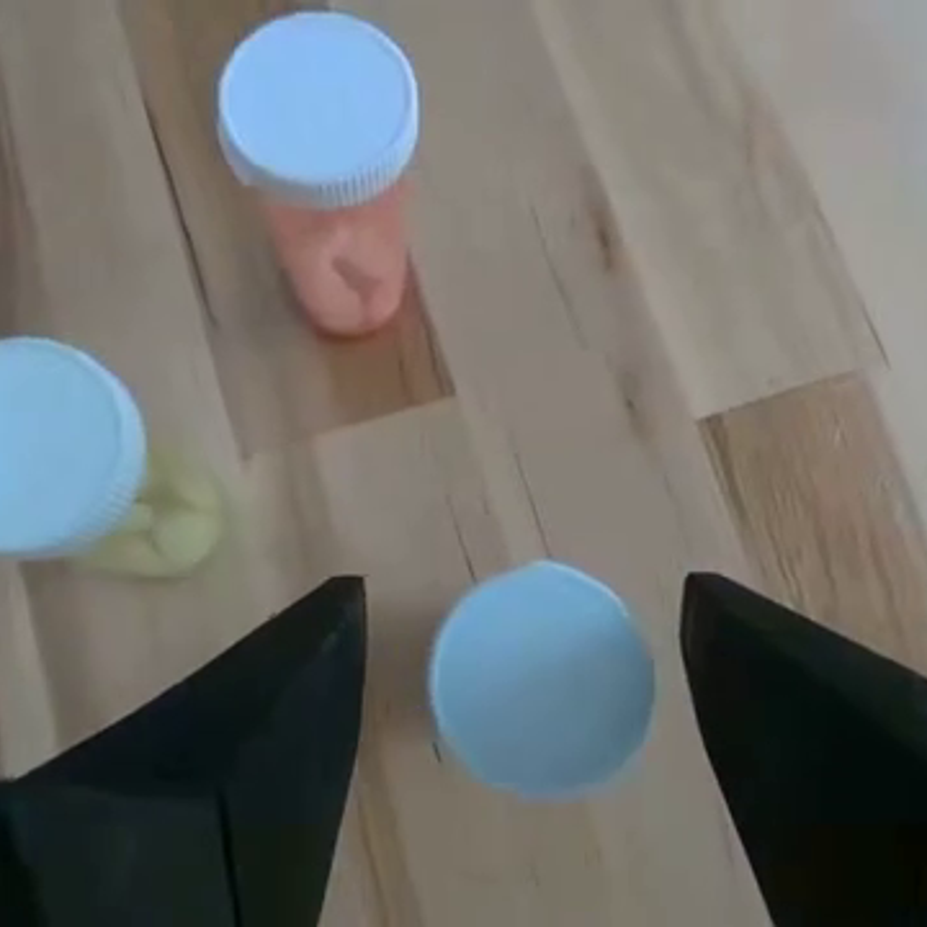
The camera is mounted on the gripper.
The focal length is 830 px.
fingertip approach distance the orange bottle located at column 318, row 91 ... 0.02 m
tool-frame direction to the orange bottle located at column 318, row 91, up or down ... up
